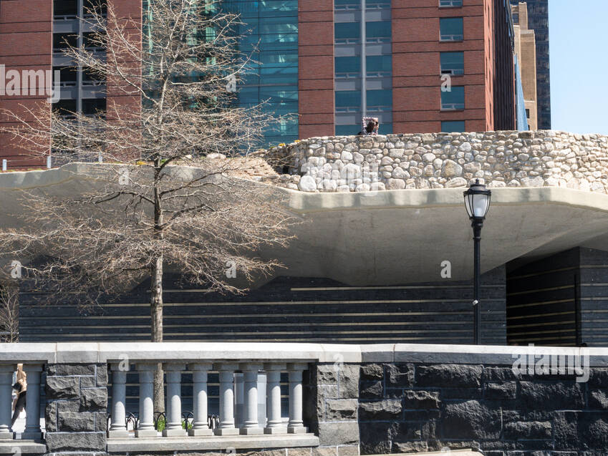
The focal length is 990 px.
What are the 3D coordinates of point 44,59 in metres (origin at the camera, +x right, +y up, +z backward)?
(-17.30, 11.24, -66.66)

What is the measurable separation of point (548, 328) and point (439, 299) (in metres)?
3.45

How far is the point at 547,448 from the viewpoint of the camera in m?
9.17

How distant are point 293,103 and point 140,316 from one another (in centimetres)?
3835

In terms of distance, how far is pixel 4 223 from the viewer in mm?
25209

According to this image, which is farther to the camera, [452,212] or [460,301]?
[460,301]

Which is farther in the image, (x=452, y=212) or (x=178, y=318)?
(x=178, y=318)

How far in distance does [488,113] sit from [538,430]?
2280 inches

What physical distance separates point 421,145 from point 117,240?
730 centimetres

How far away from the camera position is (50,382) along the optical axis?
326 inches

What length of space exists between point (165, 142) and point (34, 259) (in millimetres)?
8133

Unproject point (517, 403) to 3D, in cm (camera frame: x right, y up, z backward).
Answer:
(198, -163, -918)

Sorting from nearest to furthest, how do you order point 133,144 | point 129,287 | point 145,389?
point 145,389
point 133,144
point 129,287

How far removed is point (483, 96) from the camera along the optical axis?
207ft

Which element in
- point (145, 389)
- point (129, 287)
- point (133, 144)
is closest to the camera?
point (145, 389)

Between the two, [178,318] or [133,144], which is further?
[178,318]

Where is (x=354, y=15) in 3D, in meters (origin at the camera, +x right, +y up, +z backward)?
(3.28, 13.71, -63.60)

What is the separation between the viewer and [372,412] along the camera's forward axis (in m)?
9.11

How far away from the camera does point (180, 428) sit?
847 cm

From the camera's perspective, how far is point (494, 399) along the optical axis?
918cm

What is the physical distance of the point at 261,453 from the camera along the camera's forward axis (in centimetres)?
860

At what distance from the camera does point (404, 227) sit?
2283 centimetres

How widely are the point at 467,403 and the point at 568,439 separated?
1.00 metres
